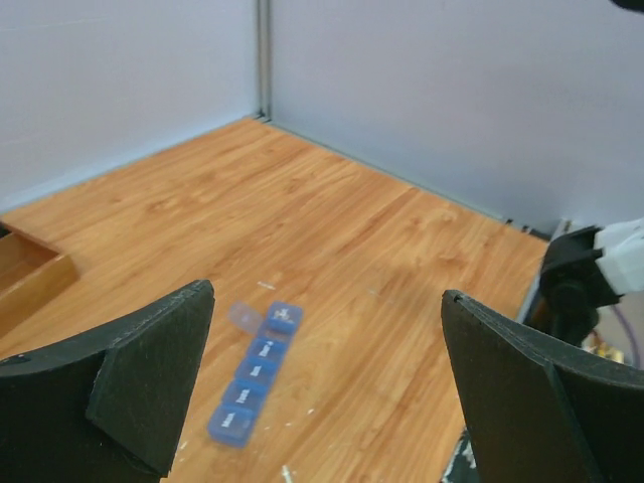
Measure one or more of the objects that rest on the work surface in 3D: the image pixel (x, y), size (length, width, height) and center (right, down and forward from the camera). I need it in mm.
- blue plastic pill organizer: [231, 424], [168, 41, 30], [-65, 138, 422] mm

